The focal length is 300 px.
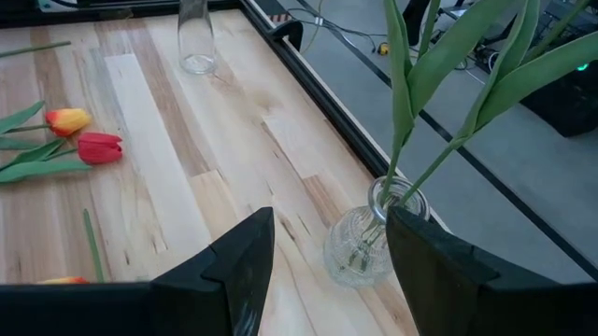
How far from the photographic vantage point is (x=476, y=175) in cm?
168.3

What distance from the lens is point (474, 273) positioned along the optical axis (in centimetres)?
6.1

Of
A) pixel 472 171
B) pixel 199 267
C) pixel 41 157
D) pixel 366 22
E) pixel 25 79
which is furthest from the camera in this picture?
pixel 366 22

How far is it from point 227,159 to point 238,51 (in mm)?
244

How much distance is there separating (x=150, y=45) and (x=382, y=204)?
1.575 ft

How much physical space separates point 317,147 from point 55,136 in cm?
32.9

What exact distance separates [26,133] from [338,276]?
0.40m

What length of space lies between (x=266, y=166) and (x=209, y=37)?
0.23 metres

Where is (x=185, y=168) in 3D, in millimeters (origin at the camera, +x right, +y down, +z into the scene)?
(-145, -1, 372)

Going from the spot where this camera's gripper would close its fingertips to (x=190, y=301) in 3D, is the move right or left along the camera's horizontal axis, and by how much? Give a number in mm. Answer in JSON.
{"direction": "left", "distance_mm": 28}

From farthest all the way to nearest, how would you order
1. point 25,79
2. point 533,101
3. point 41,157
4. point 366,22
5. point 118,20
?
point 366,22, point 533,101, point 118,20, point 25,79, point 41,157

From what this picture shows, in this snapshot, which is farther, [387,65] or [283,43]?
[387,65]

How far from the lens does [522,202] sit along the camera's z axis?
1.62 m

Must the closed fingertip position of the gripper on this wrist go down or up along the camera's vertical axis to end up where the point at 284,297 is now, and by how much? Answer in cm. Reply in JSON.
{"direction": "down", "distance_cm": 11.0}

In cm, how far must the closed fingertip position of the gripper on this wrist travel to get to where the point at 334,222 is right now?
26.1

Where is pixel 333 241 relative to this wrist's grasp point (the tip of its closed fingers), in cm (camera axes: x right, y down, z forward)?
(2.0, 5.4, 19.6)

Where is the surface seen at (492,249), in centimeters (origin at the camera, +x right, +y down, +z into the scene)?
(88.9, 37.7, 140.5)

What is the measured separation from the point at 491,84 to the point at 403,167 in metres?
1.52

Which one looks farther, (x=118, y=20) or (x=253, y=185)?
(x=118, y=20)

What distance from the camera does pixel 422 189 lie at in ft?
5.11

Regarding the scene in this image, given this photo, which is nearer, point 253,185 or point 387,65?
point 253,185

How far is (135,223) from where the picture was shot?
1.051 ft

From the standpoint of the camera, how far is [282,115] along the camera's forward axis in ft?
1.51

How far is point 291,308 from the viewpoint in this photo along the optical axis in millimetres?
297

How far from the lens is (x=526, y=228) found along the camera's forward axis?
1.51 meters

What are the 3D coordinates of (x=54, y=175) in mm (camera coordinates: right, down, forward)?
(-279, 7, 335)

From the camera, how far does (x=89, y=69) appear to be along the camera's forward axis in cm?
44.4
